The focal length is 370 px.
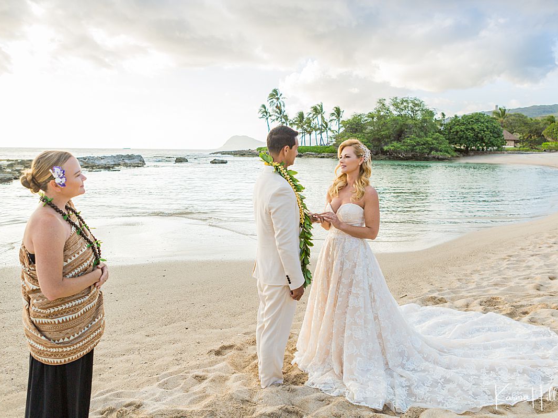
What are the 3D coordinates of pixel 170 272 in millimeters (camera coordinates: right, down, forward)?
(-2089, 1221, 7166)

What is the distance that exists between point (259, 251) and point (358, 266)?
1.02m

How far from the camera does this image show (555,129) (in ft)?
235

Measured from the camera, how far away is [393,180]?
30.1 metres

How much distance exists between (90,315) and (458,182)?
29.9 meters

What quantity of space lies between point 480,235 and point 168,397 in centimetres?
1021

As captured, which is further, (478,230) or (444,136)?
(444,136)

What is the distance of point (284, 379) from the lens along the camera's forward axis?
355 centimetres

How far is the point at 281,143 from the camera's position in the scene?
10.8 ft

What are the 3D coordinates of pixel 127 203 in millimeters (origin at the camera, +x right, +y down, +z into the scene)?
(-6904, -251, 17030)

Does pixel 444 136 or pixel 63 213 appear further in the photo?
pixel 444 136

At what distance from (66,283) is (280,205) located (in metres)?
1.63

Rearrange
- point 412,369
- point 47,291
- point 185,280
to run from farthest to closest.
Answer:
point 185,280 → point 412,369 → point 47,291

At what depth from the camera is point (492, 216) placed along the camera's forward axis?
47.2 ft

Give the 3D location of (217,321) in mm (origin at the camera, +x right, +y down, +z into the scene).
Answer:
(-856, 1571, 5226)

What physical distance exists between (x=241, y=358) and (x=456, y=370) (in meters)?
2.16

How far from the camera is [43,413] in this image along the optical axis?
96.4 inches

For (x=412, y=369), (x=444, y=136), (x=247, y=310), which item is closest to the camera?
(x=412, y=369)

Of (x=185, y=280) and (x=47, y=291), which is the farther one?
(x=185, y=280)

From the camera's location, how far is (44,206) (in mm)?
2278

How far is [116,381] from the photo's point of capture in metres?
3.67

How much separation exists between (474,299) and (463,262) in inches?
107

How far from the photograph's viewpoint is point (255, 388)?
3374 mm
